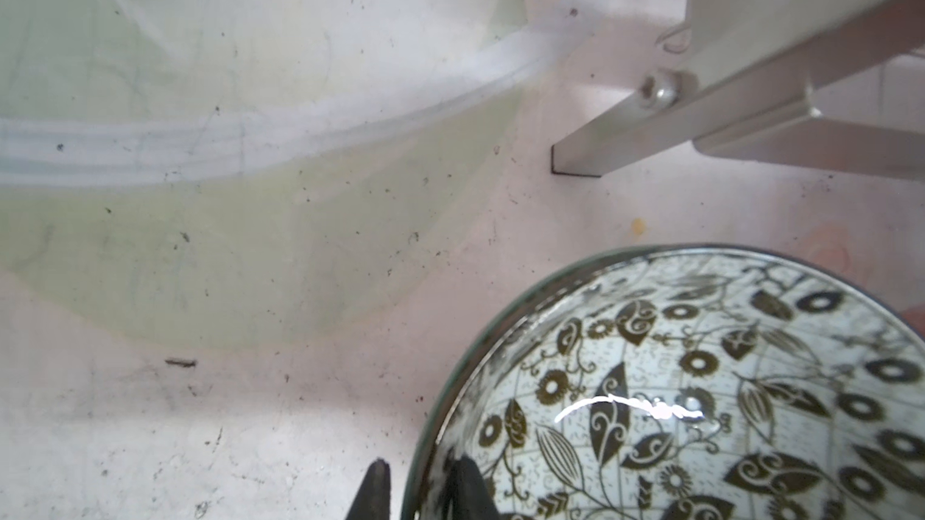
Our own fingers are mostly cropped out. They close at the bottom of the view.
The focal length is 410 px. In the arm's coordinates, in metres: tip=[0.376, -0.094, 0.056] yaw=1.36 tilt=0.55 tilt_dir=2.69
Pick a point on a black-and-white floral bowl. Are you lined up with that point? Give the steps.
Black-and-white floral bowl: at (740, 438)
Where the gripper would land: (400, 424)
Offset right in the picture ≈ 0.089 m
Offset up in the picture ≈ 0.004 m
Picture right, in the arm's axes = (cos(yaw), sin(yaw)) = (cos(1.36), sin(1.36)) = (0.209, 0.978)
Picture up, in the arm's axes = (-sin(yaw), cos(yaw)) = (-0.978, 0.209)
Move = offset right × picture right + offset up × picture up = 0.089 × (0.209, 0.978) + 0.004 × (-0.978, 0.209) = (0.015, 0.088) m
Target = tip + move = (0.376, -0.094) + (0.015, 0.088) = (0.391, -0.006) m
Length of the move = √(0.015² + 0.088²) = 0.089 m
Lined up (within 0.02 m)? 0.089 ≥ 0.02, so no
